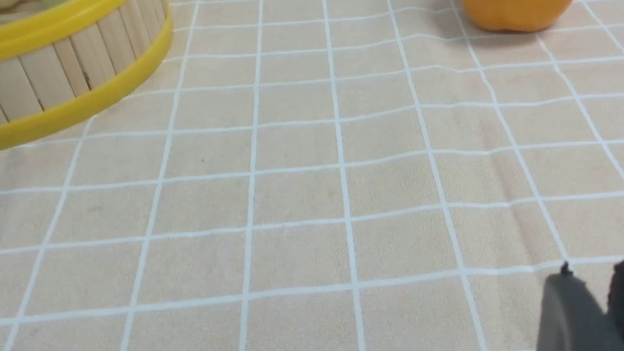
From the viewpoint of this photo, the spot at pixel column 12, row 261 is 28.9 centimeters away.
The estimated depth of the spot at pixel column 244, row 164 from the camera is 32.5 centimeters.
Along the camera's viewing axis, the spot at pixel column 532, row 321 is 24.0 centimeters out.
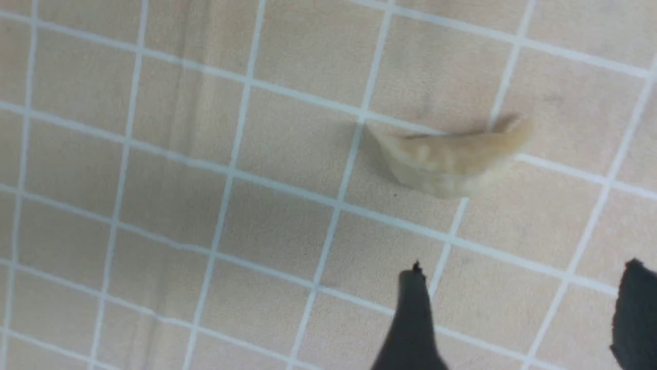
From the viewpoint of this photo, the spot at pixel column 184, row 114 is 19.5 centimeters away.
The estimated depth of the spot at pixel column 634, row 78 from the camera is 16.6 centimeters.
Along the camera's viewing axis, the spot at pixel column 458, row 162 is 18.2 centimeters out.
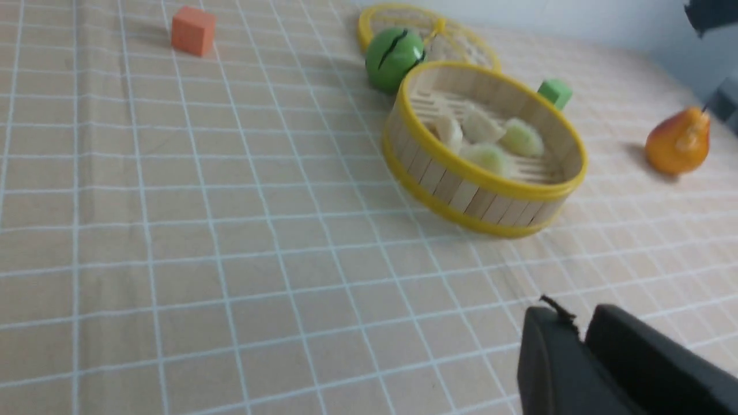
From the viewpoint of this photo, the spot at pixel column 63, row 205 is 39.4 centimeters away.
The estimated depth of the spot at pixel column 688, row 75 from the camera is 114.0 centimeters.
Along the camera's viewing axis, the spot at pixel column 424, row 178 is 52.7 centimeters out.
